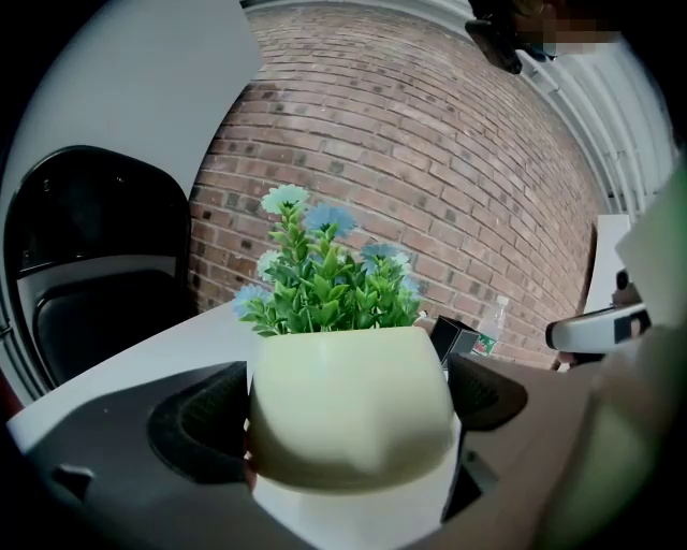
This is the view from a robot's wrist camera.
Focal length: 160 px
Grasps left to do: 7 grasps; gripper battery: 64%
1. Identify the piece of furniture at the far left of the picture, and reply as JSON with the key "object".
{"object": "black chair"}
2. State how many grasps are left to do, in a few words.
7 grasps
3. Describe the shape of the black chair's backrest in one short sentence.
The backrest is a wide panel with a rounded, arched top.
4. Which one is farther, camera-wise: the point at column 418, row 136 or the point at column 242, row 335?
the point at column 418, row 136
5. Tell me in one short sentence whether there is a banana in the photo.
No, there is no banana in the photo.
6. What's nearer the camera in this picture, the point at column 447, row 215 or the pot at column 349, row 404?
the pot at column 349, row 404
